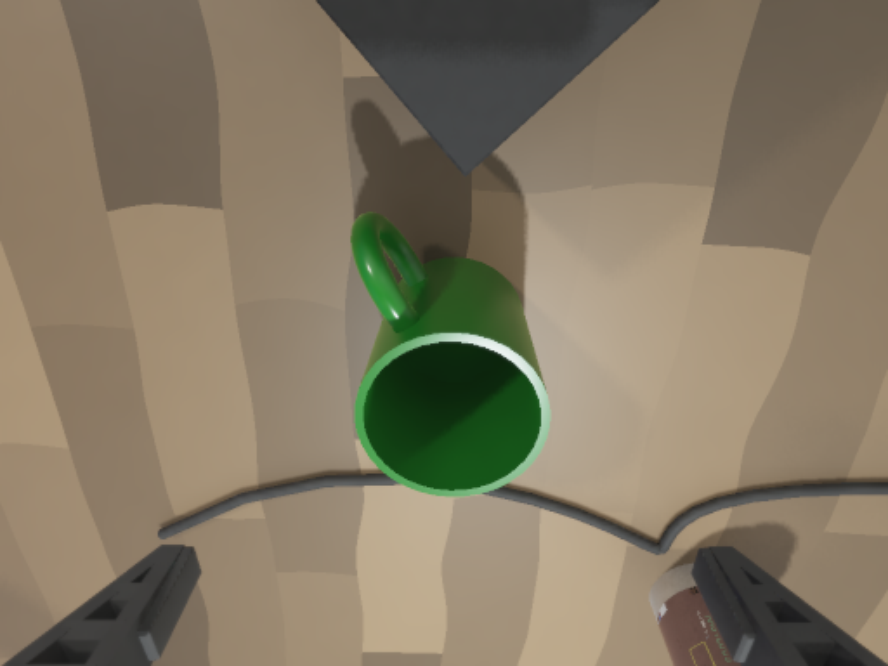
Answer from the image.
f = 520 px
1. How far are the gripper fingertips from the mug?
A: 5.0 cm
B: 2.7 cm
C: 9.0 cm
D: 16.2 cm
D
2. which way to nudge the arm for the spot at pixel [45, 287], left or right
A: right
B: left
B
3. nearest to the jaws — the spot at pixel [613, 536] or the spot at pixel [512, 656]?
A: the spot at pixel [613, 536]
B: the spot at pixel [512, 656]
A
